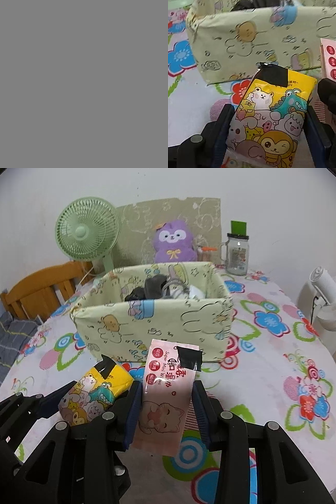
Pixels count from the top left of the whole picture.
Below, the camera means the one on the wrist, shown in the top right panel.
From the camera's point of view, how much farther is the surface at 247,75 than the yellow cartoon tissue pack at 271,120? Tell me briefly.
by 106 millimeters
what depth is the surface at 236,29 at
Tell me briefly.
Its depth is about 150 millimeters.
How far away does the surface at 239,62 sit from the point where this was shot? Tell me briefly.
That's 186 millimeters.
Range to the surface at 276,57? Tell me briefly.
That's 190 millimeters.
